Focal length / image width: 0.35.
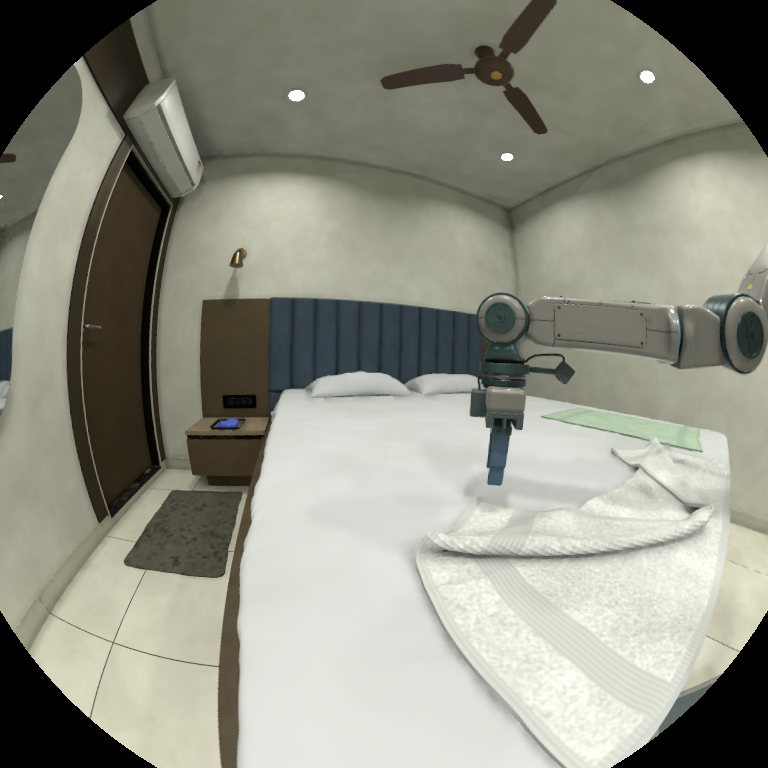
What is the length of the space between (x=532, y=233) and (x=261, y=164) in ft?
8.573

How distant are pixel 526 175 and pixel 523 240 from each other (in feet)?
2.381

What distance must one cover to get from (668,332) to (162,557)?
1619mm

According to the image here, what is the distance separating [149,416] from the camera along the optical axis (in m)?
1.406

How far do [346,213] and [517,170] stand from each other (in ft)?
5.268

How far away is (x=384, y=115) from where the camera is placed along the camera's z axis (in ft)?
4.007

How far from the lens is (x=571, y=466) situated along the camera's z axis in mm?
481

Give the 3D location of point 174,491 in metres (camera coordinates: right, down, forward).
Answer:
(-1.353, 0.694, 1.267)

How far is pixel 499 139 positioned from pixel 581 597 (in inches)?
98.55

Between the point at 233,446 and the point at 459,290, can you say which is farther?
the point at 459,290

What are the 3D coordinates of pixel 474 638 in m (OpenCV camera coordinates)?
(0.073, 0.206, 0.139)

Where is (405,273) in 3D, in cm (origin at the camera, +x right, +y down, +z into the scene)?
(17.5, -90.0, 206.0)

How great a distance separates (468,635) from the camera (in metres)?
0.143

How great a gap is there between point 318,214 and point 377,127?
2.810 feet

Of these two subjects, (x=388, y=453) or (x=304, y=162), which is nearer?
(x=388, y=453)

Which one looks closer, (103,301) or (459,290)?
(103,301)

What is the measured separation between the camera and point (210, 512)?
1156 millimetres

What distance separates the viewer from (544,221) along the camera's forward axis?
1961 millimetres

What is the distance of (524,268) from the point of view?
2.328m

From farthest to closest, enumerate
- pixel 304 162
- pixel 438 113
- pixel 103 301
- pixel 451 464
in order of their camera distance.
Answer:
pixel 304 162 > pixel 438 113 > pixel 103 301 > pixel 451 464

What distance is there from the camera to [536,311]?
286mm

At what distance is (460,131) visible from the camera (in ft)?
4.343

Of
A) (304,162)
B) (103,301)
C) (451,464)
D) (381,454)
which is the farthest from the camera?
(304,162)
